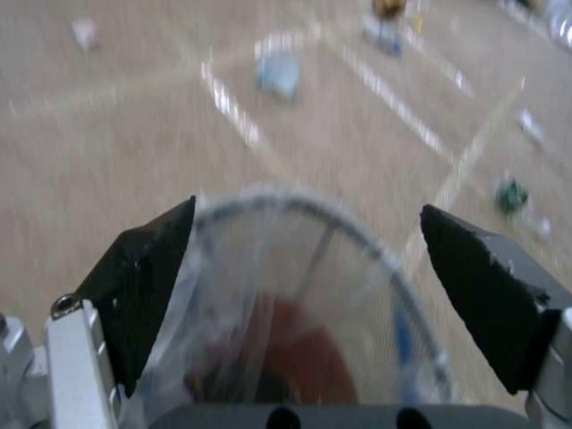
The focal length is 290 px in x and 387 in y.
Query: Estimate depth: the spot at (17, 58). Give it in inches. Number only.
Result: 22.3
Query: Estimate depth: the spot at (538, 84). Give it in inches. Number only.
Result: 64.9
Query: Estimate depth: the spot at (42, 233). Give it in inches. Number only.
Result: 16.7
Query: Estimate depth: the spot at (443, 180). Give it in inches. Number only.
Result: 33.5
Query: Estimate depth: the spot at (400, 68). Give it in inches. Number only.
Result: 44.5
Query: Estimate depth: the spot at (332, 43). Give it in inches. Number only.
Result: 40.9
